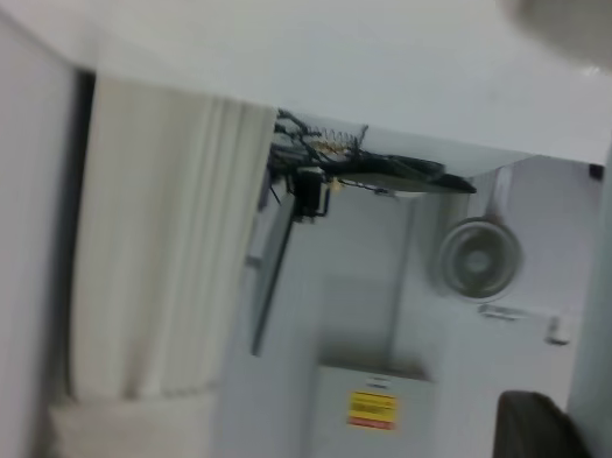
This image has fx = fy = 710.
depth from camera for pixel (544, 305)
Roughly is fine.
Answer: approx. 296 centimetres
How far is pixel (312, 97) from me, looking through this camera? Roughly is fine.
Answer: approx. 65 centimetres
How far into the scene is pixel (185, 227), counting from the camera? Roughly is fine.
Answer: approx. 74 centimetres
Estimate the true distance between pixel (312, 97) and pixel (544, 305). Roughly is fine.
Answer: approx. 255 centimetres
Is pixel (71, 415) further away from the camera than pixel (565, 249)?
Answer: no
